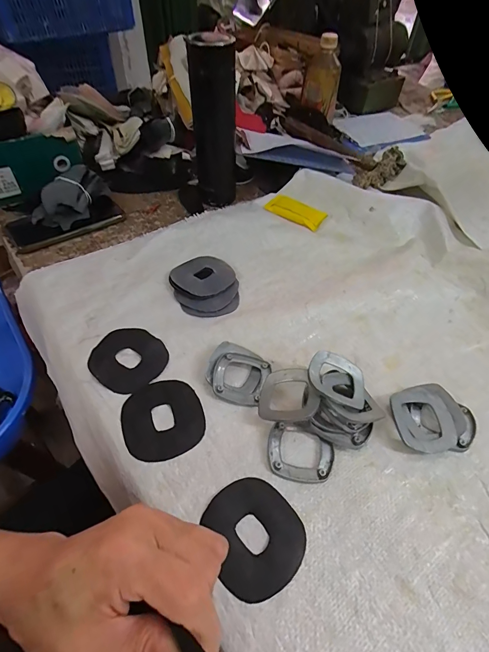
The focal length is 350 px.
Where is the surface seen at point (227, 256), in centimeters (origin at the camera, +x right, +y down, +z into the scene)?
(-2.6, -10.4, 51.8)

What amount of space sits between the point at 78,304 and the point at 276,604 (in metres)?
0.374

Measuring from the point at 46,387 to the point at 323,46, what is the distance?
1.131 m

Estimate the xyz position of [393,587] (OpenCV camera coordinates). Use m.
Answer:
(0.114, 0.201, 0.267)

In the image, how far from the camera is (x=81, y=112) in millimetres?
639

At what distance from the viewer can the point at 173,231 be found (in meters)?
0.549

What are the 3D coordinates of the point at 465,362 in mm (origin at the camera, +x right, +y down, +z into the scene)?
(260, 43, 411)

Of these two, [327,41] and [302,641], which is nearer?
[302,641]

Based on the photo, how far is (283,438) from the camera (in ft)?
1.104

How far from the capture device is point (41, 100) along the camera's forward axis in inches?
25.40

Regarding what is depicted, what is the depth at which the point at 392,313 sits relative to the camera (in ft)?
1.477

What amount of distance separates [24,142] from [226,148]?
11.94 inches

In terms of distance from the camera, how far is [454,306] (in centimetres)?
46.8

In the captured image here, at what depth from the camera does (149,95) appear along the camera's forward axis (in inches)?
30.38

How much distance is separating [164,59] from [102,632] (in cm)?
91.9

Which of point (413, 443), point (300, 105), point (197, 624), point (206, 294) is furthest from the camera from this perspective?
point (300, 105)

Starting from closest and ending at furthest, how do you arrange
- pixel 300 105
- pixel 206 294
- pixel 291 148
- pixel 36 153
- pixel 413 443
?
pixel 413 443 → pixel 206 294 → pixel 36 153 → pixel 291 148 → pixel 300 105

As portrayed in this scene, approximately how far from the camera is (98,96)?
0.636m

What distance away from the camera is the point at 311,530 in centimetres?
29.0

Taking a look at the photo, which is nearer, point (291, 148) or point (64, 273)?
point (64, 273)

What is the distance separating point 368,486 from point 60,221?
53.2 cm

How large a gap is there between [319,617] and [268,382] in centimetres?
19.0

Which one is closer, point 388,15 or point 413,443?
point 413,443
